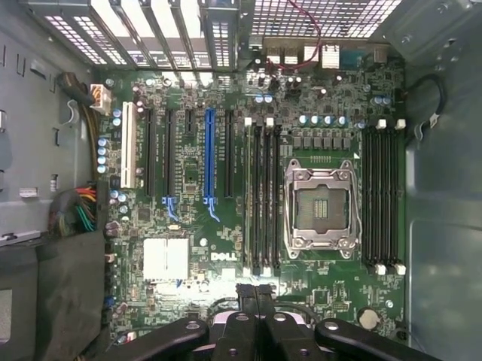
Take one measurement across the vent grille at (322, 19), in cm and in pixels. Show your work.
Real span ≈ 11.2 cm
Opposite edges: (253, 19), (384, 19)
Span in the image = 384 − 253 = 131 px
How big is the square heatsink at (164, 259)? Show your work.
Real span ≈ 4.5 cm
Opposite edges: (143, 259), (188, 259)
Span in the image = 188 − 143 = 45 px
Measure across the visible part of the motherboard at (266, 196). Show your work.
Real span ≈ 30.7 cm
Opposite edges: (111, 198), (403, 196)
Span in the image = √((403 − 111)² + (198 − 196)²) = 292 px
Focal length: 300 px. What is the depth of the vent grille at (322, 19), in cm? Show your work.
Depth = focal length × real span / span in the image = 300 × 11.2 / 131 = 25.6 cm
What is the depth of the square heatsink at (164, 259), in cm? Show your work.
Depth = focal length × real span / span in the image = 300 × 4.5 / 45 = 30.0 cm
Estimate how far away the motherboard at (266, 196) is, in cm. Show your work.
Depth = focal length × real span / span in the image = 300 × 30.7 / 292 = 31.5 cm
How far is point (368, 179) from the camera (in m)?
0.313
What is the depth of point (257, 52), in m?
0.303
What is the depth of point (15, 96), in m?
0.203
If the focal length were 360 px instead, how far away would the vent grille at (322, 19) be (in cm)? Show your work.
Depth = focal length × real span / span in the image = 360 × 11.2 / 131 = 30.8 cm
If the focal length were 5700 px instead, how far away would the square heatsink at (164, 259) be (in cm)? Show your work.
Depth = focal length × real span / span in the image = 5700 × 4.5 / 45 = 570.0 cm
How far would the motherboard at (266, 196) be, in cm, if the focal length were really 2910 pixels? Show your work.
Depth = focal length × real span / span in the image = 2910 × 30.7 / 292 = 305.9 cm
